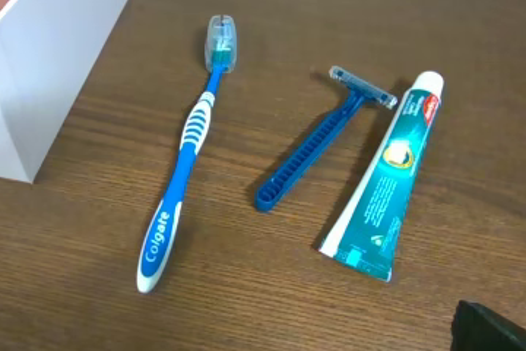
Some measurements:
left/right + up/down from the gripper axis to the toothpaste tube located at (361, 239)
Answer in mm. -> right: 78 mm and down: 61 mm
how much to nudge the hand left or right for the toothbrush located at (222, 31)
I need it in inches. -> right: 0.5 in
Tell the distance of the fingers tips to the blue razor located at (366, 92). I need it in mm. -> 233 mm
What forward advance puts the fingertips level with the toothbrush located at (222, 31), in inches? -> 9.5 in
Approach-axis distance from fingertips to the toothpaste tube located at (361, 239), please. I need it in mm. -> 124 mm
